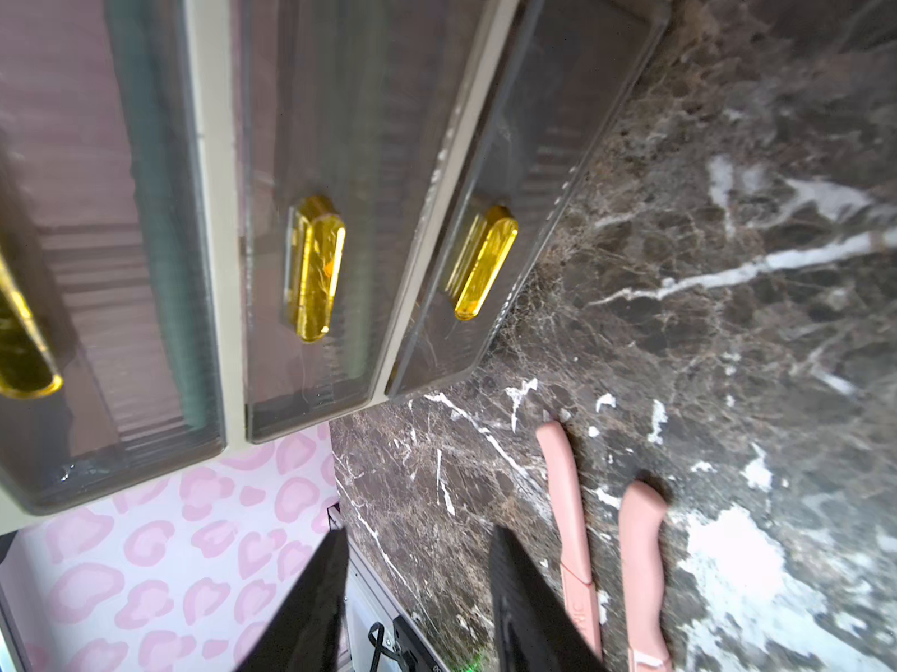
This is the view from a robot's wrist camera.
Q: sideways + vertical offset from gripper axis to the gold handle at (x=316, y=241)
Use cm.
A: Left: 3.0 cm, then up: 6.2 cm
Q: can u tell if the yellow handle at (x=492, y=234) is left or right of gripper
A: Right
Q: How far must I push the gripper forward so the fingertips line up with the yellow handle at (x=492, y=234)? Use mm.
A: 88 mm
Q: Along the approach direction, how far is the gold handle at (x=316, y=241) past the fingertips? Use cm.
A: 4.7 cm
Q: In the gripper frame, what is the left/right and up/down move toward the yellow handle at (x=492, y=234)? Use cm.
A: Right: 2.9 cm, then up: 5.5 cm
